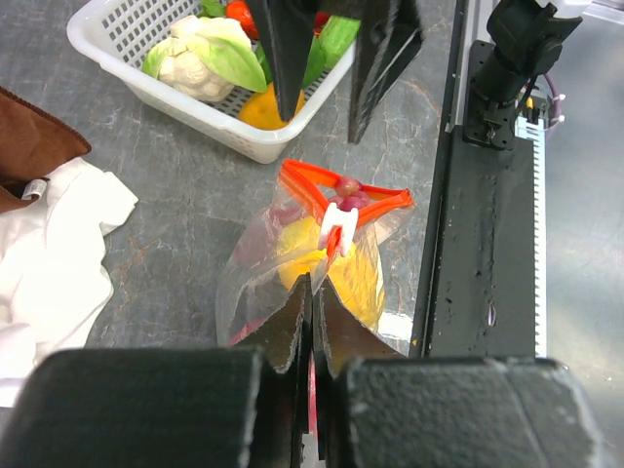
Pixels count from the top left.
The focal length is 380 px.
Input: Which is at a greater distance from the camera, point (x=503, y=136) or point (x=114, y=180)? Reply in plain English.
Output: The more distant is point (x=503, y=136).
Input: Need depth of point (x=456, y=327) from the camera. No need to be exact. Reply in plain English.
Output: Looks like 41 cm.
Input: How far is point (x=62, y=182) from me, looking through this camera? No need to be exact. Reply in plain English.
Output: The camera is 39 cm from point (x=62, y=182).
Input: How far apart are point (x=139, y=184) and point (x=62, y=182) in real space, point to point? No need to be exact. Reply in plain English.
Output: They're about 7 cm apart.
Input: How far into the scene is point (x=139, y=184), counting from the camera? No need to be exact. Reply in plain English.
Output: Roughly 43 cm.
